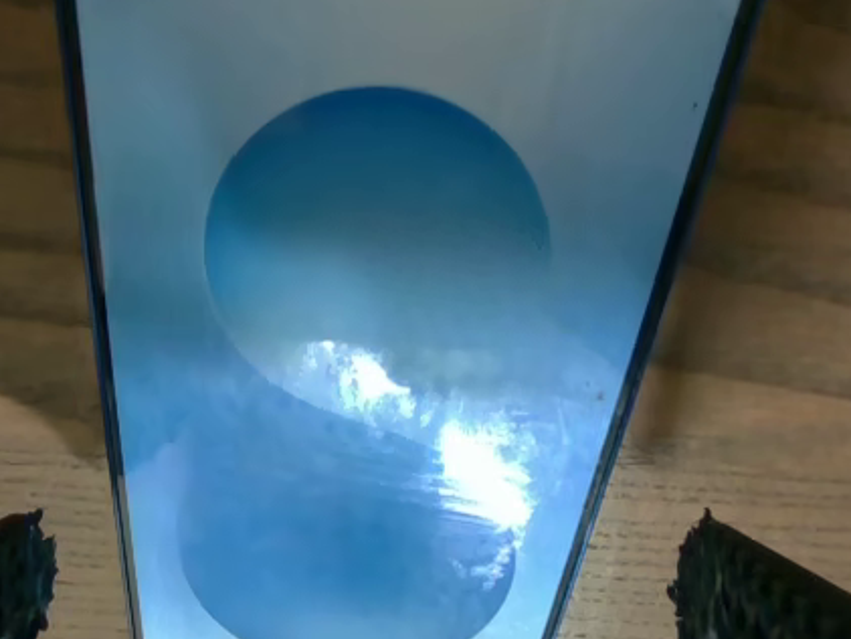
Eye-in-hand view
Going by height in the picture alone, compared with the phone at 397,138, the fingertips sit lower.
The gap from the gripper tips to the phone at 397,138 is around 58 mm.
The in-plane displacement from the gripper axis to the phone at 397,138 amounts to 4 mm to the right and 57 mm up.
